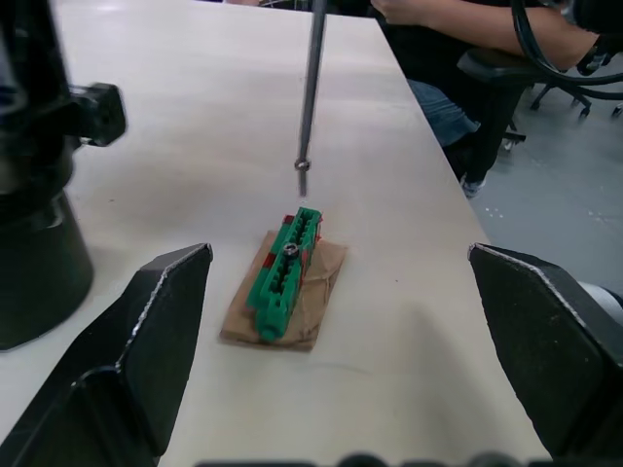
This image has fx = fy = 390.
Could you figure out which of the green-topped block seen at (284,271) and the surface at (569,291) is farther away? green-topped block seen at (284,271)
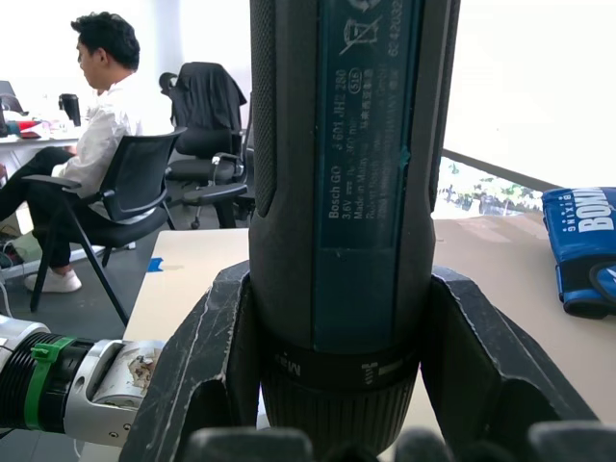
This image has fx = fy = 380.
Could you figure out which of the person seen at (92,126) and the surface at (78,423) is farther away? person seen at (92,126)
